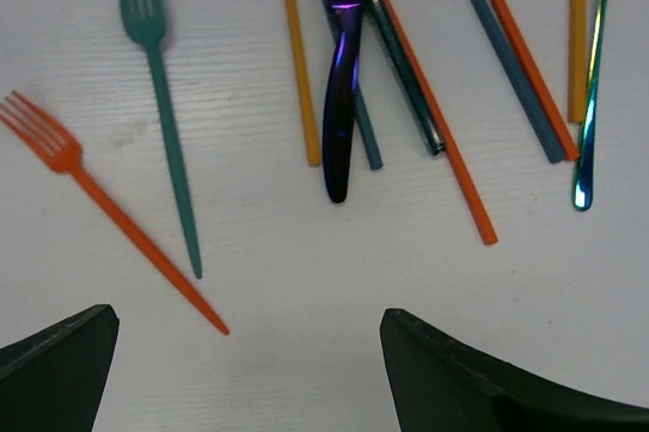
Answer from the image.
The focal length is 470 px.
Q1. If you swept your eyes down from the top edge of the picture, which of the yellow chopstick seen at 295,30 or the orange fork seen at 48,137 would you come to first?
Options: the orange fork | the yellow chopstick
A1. the yellow chopstick

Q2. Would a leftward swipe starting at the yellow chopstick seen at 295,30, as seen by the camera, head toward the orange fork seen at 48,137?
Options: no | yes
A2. yes

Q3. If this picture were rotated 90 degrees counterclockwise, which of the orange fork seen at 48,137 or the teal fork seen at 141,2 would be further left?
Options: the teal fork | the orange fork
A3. the teal fork

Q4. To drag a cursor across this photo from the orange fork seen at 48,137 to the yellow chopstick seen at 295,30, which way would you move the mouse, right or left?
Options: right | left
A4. right

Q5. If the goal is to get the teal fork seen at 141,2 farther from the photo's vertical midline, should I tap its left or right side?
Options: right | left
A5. right

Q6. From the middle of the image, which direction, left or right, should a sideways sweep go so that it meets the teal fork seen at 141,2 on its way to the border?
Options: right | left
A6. left

